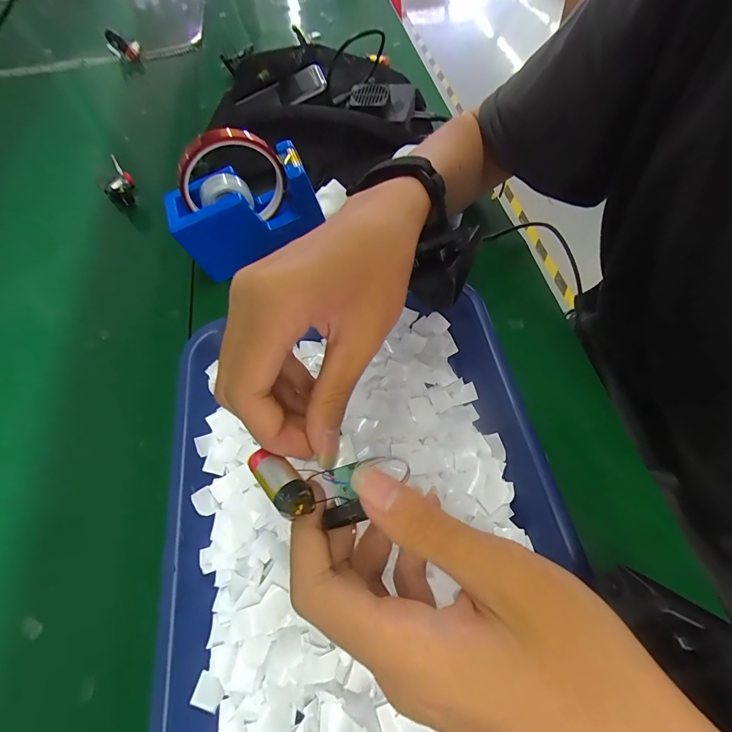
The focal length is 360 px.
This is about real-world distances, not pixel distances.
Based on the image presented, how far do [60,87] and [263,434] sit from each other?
0.90 m

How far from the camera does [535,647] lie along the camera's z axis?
107mm

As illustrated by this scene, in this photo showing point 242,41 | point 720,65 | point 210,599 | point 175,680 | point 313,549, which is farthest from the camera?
point 242,41

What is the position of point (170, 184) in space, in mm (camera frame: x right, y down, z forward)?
(-565, -523, 1037)

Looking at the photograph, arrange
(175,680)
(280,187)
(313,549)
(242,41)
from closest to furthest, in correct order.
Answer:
(313,549) < (175,680) < (280,187) < (242,41)

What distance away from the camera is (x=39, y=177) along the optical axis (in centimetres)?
84.4

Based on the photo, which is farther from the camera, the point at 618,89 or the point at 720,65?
the point at 618,89

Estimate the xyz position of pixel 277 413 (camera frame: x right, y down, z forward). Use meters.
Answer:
(-0.037, 0.020, 0.153)

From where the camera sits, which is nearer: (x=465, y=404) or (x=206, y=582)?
(x=206, y=582)

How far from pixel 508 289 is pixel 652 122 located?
0.503 ft

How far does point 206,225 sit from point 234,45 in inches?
30.39

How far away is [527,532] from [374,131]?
0.43 metres

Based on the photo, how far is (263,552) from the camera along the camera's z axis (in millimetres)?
234

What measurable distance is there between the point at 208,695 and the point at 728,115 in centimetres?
40.5

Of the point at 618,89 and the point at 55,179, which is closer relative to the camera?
the point at 618,89

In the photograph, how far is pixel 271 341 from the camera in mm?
138

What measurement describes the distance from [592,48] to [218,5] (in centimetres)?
85.0

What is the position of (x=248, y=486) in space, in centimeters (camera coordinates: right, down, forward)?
(-8.4, 8.7, 25.8)

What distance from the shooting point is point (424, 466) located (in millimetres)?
256

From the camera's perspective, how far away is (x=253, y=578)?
0.753 feet

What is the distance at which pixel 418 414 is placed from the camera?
277 millimetres

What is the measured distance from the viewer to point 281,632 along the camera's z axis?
0.22 m

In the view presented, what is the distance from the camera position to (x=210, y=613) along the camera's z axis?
0.744 feet
